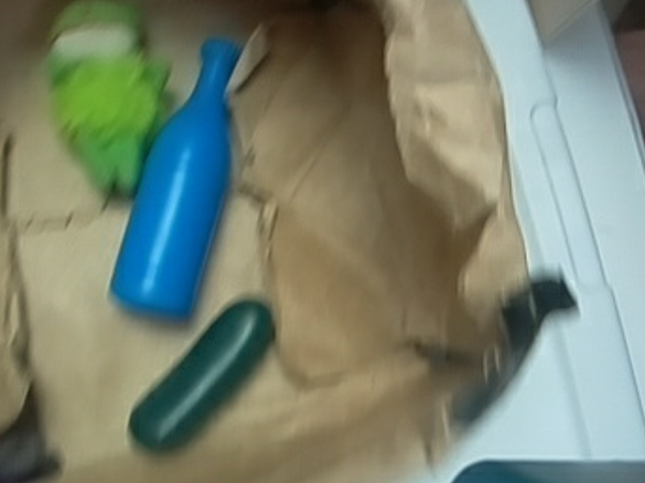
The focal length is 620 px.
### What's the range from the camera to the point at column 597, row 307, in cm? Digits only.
28

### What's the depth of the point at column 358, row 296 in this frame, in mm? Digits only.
260

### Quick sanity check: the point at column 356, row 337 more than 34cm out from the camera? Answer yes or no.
no

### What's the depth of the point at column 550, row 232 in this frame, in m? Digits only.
0.28

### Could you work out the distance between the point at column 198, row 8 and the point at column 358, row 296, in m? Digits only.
0.14

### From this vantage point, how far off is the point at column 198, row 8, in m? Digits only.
0.26

